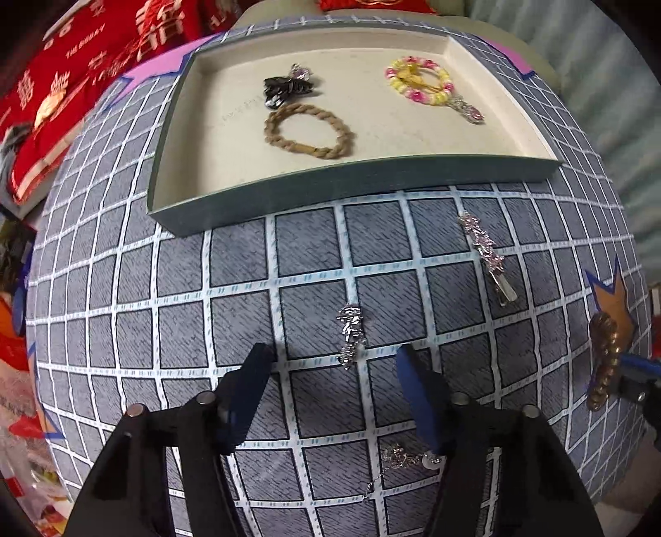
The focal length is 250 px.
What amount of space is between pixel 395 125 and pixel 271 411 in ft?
0.600

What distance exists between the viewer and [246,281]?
122 mm

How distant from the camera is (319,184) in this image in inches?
4.17

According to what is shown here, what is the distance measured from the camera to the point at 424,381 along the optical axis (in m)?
0.079

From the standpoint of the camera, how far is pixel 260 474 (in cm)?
10.0

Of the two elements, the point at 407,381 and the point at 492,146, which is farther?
the point at 492,146

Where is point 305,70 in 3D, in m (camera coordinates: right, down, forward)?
(-0.022, -0.168, 0.148)

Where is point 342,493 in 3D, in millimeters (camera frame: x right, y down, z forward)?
(5, 109, 98)

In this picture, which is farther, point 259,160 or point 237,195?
point 259,160

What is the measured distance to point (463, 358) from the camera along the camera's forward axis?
11.4cm

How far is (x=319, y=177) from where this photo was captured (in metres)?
0.102

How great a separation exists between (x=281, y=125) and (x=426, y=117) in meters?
0.101

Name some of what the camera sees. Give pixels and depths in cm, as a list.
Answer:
- silver clip (351, 335): 11.7 cm
- tray (351, 177): 10.5 cm

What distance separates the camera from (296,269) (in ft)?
0.405

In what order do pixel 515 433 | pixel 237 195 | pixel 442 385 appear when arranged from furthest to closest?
pixel 237 195 > pixel 442 385 > pixel 515 433

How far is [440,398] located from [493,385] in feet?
0.222

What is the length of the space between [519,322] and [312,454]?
133 millimetres

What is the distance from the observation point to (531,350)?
0.114 meters
